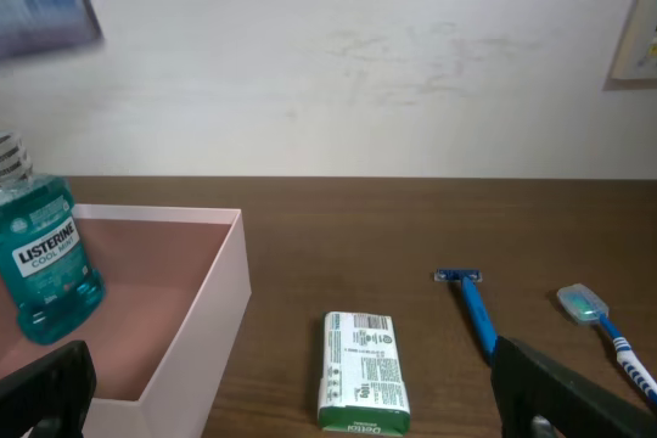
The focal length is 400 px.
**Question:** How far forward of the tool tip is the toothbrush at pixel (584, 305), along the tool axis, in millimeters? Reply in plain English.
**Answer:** The along-axis distance from the fingertips to the toothbrush at pixel (584, 305) works out to 196 millimeters.

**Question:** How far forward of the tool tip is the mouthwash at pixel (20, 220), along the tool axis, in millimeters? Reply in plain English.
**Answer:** The along-axis distance from the fingertips to the mouthwash at pixel (20, 220) works out to 185 millimeters.

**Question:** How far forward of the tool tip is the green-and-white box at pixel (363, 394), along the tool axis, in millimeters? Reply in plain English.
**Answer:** The along-axis distance from the fingertips to the green-and-white box at pixel (363, 394) works out to 107 millimeters.

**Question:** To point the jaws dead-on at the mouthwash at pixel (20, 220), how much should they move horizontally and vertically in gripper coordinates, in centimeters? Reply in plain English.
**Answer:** The in-plane displacement from the gripper axis to the mouthwash at pixel (20, 220) amounts to 19.2 centimeters to the left and 4.9 centimeters down.

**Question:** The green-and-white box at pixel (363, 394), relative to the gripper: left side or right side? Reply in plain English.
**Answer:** Horizontally, the green-and-white box at pixel (363, 394) is offset from the gripper to the right.

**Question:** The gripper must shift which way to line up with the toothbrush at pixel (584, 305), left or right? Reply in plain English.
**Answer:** Aligning the TCP with the toothbrush at pixel (584, 305) requires a shift to the right.

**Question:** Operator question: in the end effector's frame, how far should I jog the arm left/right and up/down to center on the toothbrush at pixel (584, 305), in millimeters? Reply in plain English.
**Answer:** Aligning the claw with the toothbrush at pixel (584, 305) in the gripper frame takes 250 millimeters to the right and 131 millimeters down.

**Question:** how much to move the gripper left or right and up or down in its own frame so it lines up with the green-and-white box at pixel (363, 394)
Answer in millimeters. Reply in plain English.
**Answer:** In gripper coordinates, pointing the fingers straight at the green-and-white box at pixel (363, 394) calls for a shift of 50 millimeters to the right and 133 millimeters down.

